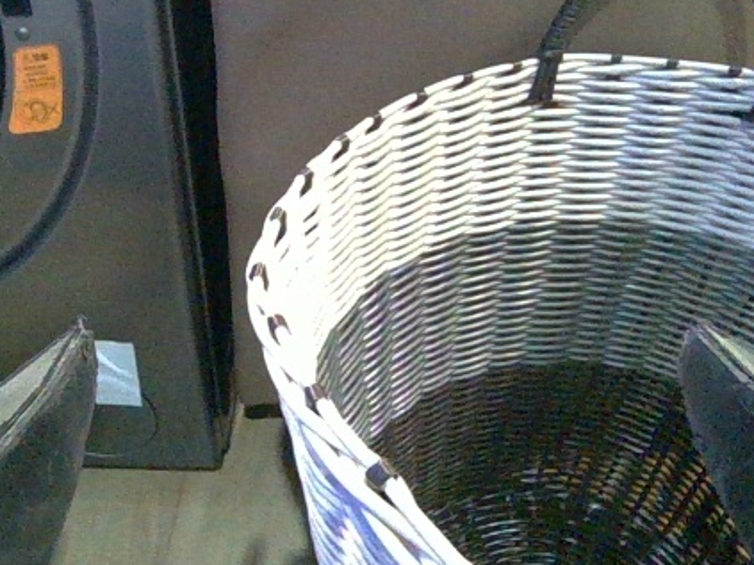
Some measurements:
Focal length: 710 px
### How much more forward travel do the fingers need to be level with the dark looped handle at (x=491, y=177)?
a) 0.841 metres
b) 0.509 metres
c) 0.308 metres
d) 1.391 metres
c)

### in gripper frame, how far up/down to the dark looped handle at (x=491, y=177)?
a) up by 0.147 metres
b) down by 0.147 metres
b)

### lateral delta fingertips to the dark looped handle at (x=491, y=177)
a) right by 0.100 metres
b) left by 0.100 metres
a)

